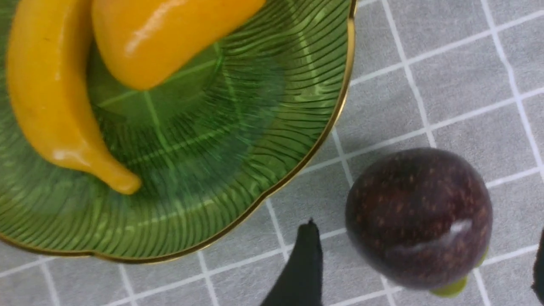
Any idea how wide the mangosteen is?
~6.0 cm
